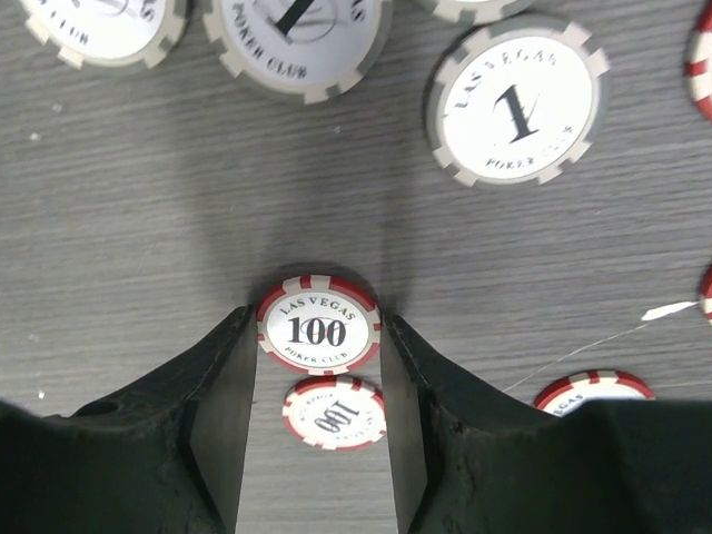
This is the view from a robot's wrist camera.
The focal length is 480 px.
Along the camera's viewing axis, the surface at (505,38) is 4.0 in out.
By my estimate, the surface at (599,181) is 4.8 in from the camera.
Comparing the surface at (45,328) with the surface at (433,88), the object at greater depth is the surface at (45,328).
A string stretched from the surface at (572,111) to the surface at (320,126) would measure 2.2 in.
